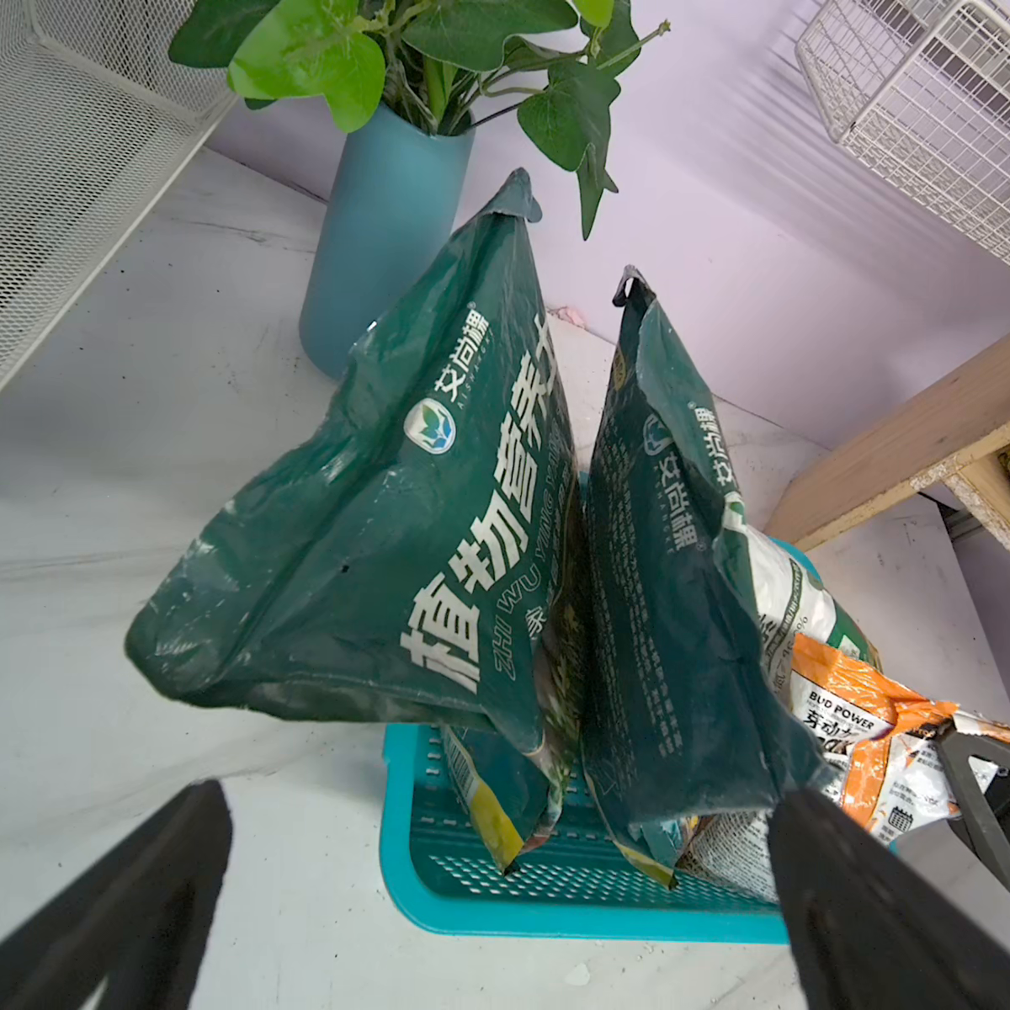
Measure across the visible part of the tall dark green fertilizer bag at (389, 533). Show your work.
Physical size ≈ 16.4 cm
Opposite edges: (344, 719), (466, 224)
Apparent size = √((466 - 344)² + (719 - 224)²) = 510 px
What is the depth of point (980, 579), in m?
0.820
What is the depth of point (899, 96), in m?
0.473
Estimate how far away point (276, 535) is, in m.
0.150
